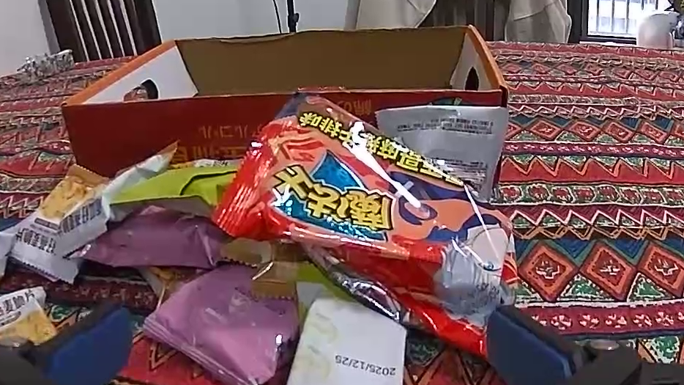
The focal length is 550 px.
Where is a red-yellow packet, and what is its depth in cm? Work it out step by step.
Position in the image: (340, 189)
Edge pixels: (249, 152), (512, 284)
Size in pixels = √((512 − 249)² + (284 − 152)²) = 294 px
Real size ≈ 13.3 cm
Distance = focal length × real size ÷ size in pixels = 550 × 13.3 ÷ 294 = 24.9 cm
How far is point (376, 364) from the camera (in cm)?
20.3
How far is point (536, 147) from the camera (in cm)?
41.5
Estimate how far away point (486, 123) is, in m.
0.327
